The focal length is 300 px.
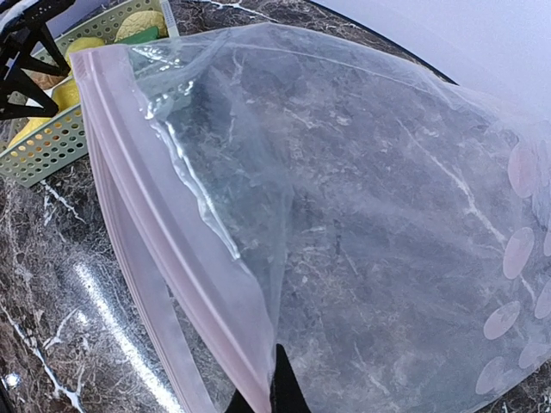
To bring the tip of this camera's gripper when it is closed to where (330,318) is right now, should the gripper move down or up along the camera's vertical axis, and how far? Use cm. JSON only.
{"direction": "down", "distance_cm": 4.3}

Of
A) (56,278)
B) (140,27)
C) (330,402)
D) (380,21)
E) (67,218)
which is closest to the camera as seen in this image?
(330,402)

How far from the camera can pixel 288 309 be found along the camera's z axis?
0.241 metres

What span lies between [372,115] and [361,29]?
0.571ft

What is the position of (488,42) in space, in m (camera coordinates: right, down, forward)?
(0.276, -0.205, 0.256)

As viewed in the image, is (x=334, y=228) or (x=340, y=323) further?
(x=334, y=228)

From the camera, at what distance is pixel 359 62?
34.2cm

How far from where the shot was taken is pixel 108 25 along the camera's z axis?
1.140ft

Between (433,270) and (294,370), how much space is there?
0.502 ft

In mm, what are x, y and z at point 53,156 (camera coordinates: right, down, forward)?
(-264, -63, 295)

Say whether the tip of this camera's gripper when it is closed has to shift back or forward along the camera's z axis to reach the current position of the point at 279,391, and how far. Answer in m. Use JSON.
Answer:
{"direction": "back", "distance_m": 0.029}

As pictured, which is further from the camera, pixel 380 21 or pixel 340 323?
pixel 380 21

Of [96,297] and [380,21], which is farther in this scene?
[380,21]

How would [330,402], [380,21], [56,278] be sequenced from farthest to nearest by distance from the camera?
[380,21], [56,278], [330,402]

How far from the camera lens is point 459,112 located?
1.008 ft

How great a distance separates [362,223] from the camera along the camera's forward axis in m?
0.263

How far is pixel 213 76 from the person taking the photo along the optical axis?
322mm

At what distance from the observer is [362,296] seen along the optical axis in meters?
0.238

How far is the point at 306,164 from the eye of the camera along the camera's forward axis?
0.954 ft

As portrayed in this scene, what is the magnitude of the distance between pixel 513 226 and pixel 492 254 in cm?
5.1

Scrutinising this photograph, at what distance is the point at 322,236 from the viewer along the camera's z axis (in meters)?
0.262

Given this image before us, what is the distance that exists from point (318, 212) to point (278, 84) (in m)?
0.165

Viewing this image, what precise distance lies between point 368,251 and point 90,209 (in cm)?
29.7

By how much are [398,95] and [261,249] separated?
24.8 centimetres

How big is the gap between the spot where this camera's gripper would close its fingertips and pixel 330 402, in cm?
16.7

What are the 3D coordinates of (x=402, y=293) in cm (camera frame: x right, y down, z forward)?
(11.9, 7.7, 23.5)

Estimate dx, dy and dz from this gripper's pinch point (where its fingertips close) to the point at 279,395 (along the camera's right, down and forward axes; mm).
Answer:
(3, -5, -30)
